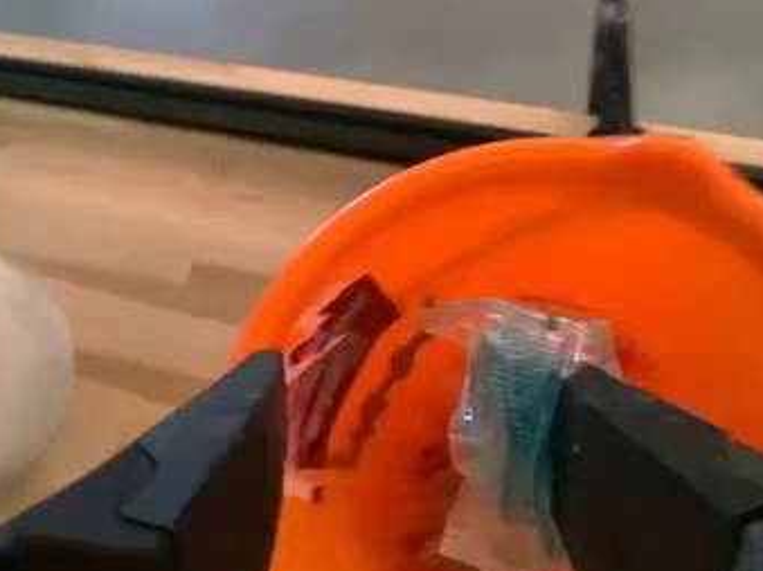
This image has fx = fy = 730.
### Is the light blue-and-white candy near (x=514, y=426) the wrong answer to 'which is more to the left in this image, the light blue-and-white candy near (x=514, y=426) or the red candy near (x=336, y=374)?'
yes

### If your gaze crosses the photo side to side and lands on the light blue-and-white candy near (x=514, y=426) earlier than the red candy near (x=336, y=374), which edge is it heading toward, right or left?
left

